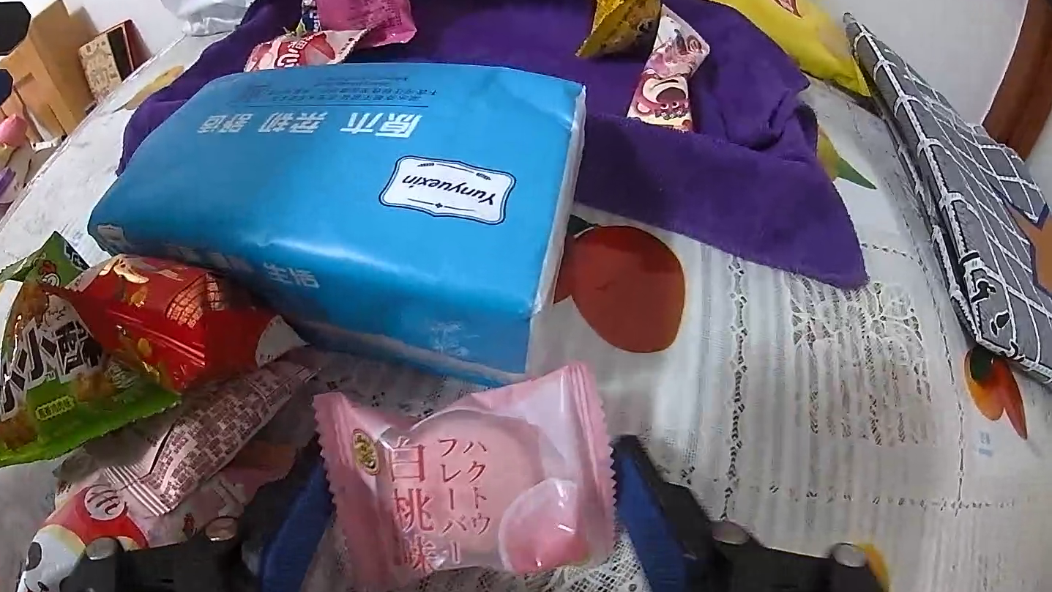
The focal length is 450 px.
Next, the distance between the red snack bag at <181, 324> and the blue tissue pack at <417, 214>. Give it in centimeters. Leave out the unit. 5.5
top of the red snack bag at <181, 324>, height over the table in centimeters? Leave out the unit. 6.5
